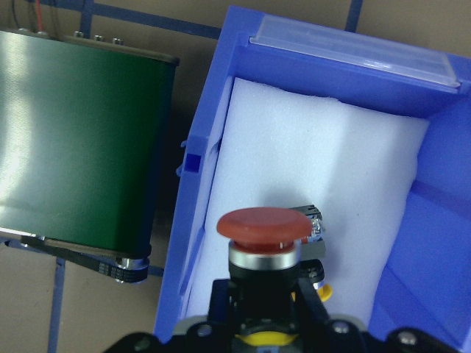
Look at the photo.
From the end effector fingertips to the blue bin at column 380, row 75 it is 7.4 inches.
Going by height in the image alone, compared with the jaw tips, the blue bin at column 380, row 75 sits higher.
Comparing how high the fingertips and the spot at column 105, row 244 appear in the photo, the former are lower.
